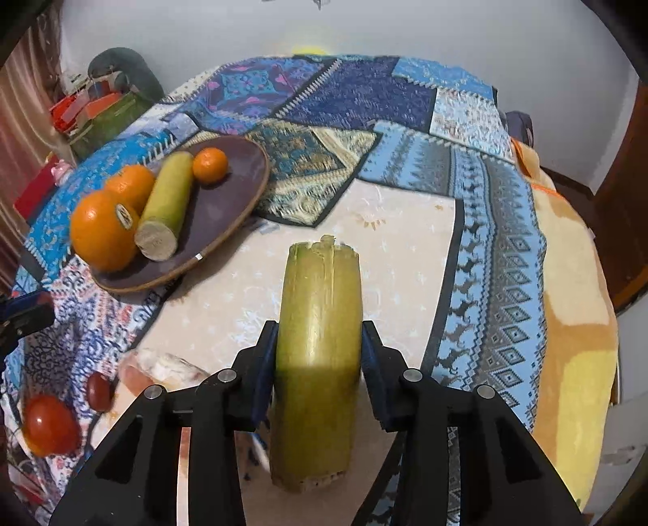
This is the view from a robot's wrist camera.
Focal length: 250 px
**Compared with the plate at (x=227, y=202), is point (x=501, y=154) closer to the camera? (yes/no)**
no

